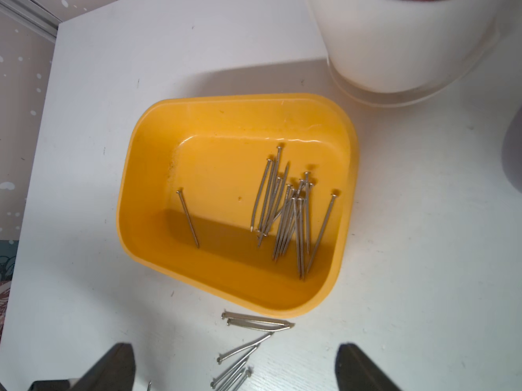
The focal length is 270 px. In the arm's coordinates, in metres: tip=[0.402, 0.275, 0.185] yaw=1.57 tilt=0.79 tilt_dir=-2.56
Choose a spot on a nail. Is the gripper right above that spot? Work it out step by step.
Nail: pixel (178, 191)
Spot straight below the gripper: (308, 307)
Gap right in the image ≈ -0.171 m
Gap up in the image ≈ 0.108 m
Image right, in the arm's axes = (cos(yaw), sin(yaw)) = (cos(1.57), sin(1.57)) = (0.001, 1.000)
Image up, in the arm's axes = (-sin(yaw), cos(yaw)) = (-1.000, 0.001)
Move = gap right × image right + gap up × image up = -0.171 × (0.001, 1.000) + 0.108 × (-1.000, 0.001) = (-0.108, -0.171) m
New position = tip + move = (0.402, 0.275) + (-0.108, -0.171) = (0.294, 0.104) m
Distance to move = √((-0.108)² + (-0.171)²) = 0.202 m
Lined up (within 0.02 m)? 0.202 ≥ 0.02, so no
